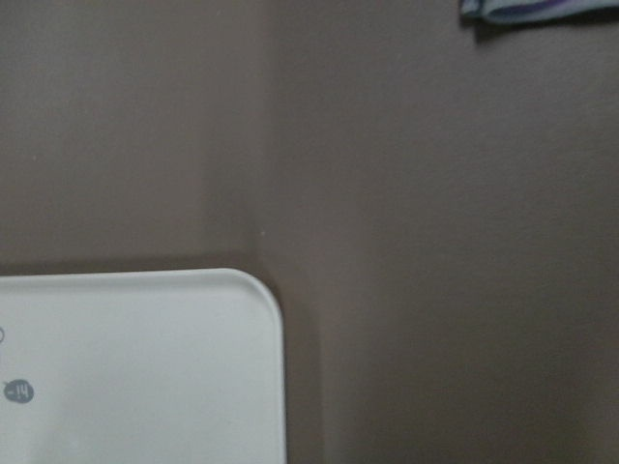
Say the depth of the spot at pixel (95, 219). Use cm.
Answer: 30.9 centimetres
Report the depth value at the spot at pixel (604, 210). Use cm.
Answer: 20.8 centimetres
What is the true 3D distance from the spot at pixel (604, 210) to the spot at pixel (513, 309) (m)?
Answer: 0.062 metres
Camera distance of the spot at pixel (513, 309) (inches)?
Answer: 8.6 inches
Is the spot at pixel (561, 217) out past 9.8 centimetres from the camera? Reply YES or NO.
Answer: YES
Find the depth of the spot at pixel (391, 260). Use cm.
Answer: 23.9 centimetres
